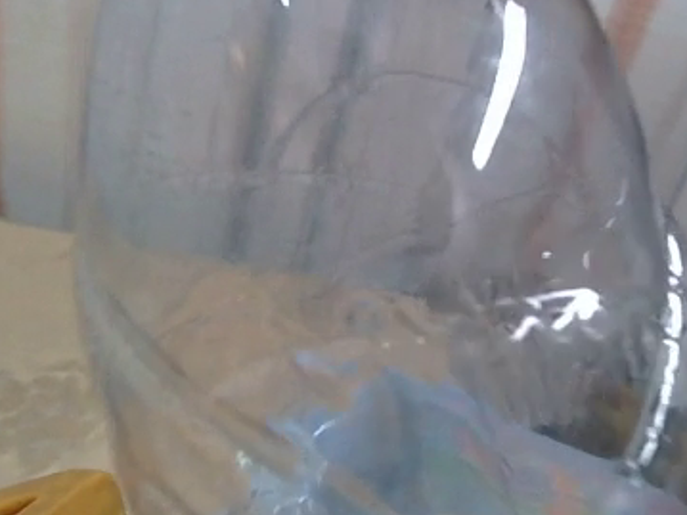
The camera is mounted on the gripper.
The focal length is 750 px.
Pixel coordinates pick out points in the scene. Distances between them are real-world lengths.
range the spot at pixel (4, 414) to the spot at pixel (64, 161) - 10.9 inches
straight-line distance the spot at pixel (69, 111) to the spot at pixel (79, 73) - 1.5 inches
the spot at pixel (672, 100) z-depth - 25.5 inches
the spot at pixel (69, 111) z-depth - 26.8 inches
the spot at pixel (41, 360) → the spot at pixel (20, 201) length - 9.4 inches
